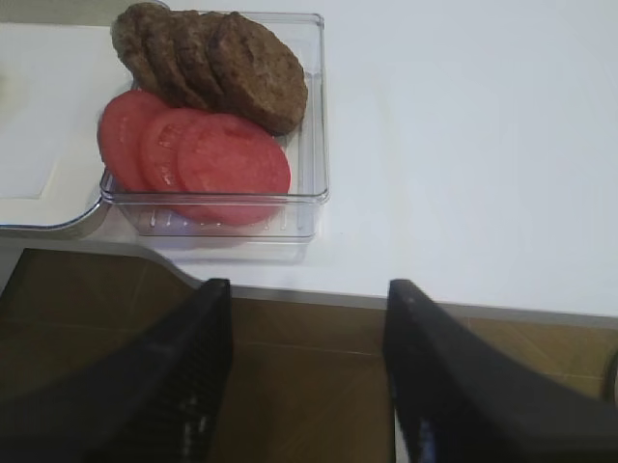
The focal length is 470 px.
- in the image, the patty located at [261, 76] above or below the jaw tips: Above
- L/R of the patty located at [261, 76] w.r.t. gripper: Left
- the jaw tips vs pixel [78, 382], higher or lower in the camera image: Higher
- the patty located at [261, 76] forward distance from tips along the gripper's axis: 26 centimeters
